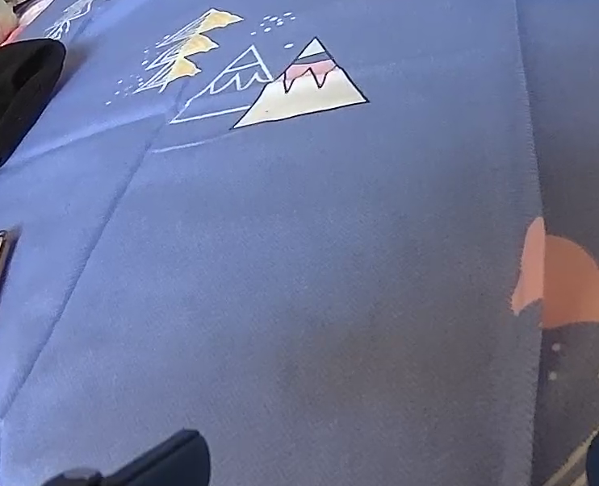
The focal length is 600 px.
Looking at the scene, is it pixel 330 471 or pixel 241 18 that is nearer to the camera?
pixel 330 471

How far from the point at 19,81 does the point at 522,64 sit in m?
0.472

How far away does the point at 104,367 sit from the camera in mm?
263

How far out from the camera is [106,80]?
20.68 inches

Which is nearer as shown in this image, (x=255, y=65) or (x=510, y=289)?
(x=510, y=289)

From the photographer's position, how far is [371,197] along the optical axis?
27.8 cm

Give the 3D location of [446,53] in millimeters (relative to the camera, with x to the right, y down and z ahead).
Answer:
(86, -117, 347)

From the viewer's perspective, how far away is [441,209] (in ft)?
0.836

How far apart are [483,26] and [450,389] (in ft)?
0.850

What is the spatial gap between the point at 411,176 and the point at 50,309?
205 mm

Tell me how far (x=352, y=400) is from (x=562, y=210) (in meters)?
0.114

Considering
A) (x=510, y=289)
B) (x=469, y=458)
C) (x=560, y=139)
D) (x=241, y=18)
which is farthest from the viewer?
(x=241, y=18)

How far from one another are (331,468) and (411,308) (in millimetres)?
69

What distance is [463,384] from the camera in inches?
7.50

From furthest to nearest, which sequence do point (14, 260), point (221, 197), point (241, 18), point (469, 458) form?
point (241, 18)
point (14, 260)
point (221, 197)
point (469, 458)

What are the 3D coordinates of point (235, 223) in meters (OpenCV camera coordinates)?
(-0.032, -0.010, 0.302)

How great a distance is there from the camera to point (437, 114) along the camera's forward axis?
306 millimetres

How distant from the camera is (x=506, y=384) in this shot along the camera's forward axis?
0.182 m

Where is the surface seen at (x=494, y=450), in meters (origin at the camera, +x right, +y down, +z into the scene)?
(0.058, 0.063, 0.169)

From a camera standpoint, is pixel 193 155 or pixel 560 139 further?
pixel 193 155

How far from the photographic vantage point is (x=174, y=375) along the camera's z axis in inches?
9.60

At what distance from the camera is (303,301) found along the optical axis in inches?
9.71

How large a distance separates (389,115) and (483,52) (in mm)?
74
